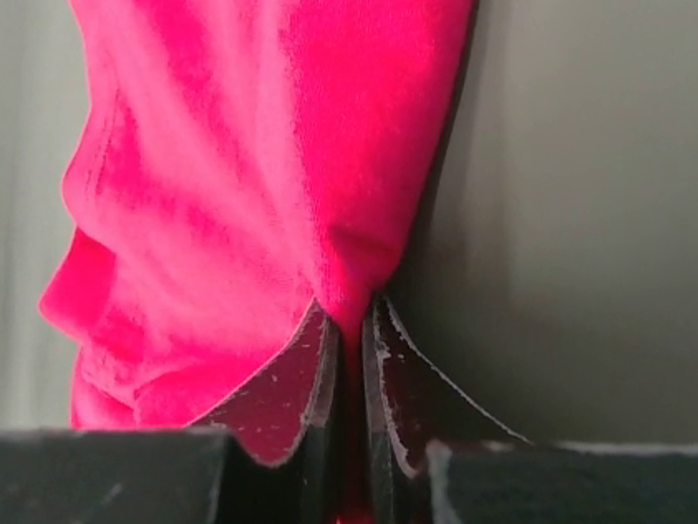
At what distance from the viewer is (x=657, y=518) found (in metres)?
0.032

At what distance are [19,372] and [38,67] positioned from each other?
0.203 metres

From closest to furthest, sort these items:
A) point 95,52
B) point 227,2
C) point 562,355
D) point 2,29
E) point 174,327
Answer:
point 562,355 < point 227,2 < point 174,327 < point 95,52 < point 2,29

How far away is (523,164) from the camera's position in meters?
0.117

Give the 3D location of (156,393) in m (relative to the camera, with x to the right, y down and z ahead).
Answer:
(-0.060, 0.041, 0.210)

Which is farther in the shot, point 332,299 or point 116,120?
point 116,120

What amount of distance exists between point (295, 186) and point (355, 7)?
0.037m

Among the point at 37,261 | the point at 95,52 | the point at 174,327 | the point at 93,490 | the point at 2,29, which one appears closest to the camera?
the point at 93,490

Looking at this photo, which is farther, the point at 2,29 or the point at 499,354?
the point at 2,29

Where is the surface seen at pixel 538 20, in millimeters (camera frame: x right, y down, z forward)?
(34, -43, 113)

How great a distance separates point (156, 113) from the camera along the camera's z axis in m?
0.204

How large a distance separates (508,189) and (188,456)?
97 mm

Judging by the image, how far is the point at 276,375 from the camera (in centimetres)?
9.6

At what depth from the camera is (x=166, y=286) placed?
20.8cm

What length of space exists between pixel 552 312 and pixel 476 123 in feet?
0.128

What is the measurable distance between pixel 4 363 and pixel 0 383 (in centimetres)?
2.3

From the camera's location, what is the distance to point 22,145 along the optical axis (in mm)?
413

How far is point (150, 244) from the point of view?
0.209 metres

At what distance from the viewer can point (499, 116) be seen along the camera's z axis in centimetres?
12.1

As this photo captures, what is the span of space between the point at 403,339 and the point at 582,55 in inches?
2.25

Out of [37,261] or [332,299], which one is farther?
[37,261]

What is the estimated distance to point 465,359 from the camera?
131mm

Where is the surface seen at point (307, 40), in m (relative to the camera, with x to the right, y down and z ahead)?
(-0.008, -0.044, 0.125)
